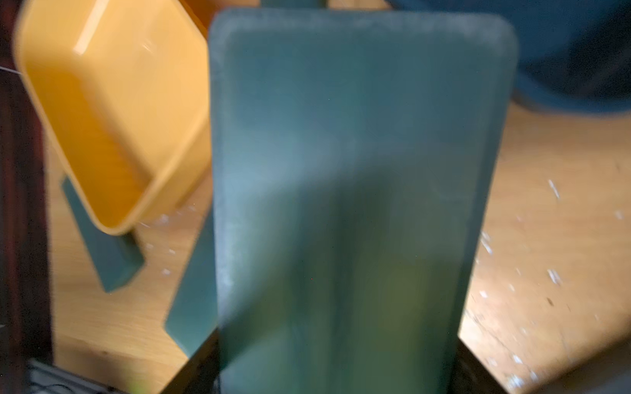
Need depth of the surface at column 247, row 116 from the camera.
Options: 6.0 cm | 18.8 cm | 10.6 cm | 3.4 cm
6.0 cm
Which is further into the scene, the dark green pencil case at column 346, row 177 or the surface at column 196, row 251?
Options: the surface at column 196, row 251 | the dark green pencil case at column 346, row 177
the surface at column 196, row 251
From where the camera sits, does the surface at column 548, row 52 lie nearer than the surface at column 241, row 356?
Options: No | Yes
No
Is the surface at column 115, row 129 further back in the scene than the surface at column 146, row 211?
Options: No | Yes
Yes
